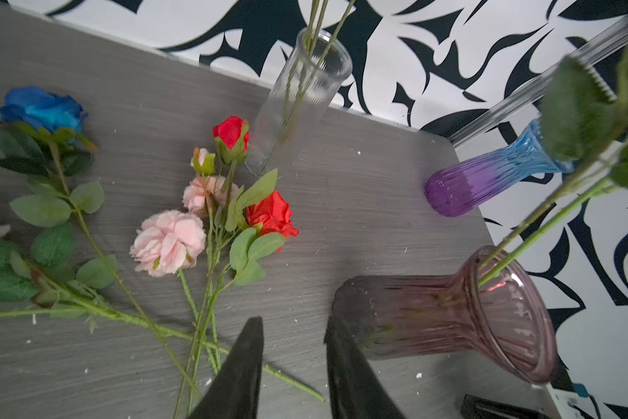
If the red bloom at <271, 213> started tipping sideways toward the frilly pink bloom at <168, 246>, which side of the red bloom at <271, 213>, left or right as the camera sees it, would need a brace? Left
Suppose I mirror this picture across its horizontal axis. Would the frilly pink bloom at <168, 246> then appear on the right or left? Left
